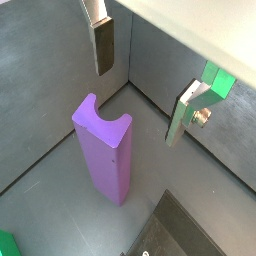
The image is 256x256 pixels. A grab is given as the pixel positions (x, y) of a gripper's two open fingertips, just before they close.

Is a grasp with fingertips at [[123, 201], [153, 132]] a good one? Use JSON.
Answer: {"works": false, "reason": "misses"}

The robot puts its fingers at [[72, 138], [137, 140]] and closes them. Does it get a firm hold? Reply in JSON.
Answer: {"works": true}

